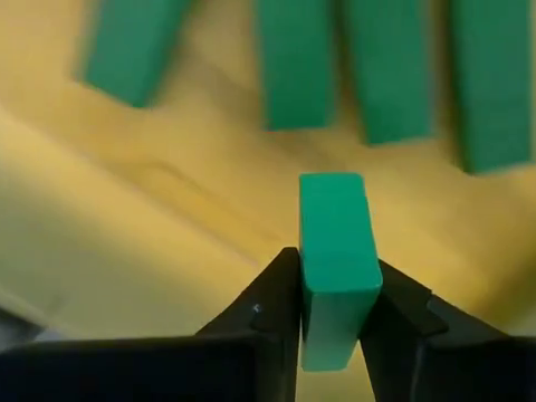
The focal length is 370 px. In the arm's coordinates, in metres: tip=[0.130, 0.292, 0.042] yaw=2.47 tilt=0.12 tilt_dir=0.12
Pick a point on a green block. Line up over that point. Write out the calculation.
Green block: at (340, 257)
Going straight down, the gripper lands at: (336, 262)
Error right in the image ≈ 0.000 m
Error up in the image ≈ 0.021 m
Image right, in the arm's axes = (cos(yaw), sin(yaw)) = (cos(2.47), sin(2.47)) = (-0.783, 0.622)
Image up, in the arm's axes = (-sin(yaw), cos(yaw)) = (-0.622, -0.783)
Move = error right × image right + error up × image up = 0.000 × (-0.783, 0.622) + 0.021 × (-0.622, -0.783) = (-0.013, -0.016) m
New position = tip + move = (0.130, 0.292) + (-0.013, -0.016) = (0.117, 0.276) m
Distance to move = √((-0.013)² + (-0.016)²) = 0.021 m
Lined up before the move (within 0.02 m)? 0.021 ≥ 0.02, so no
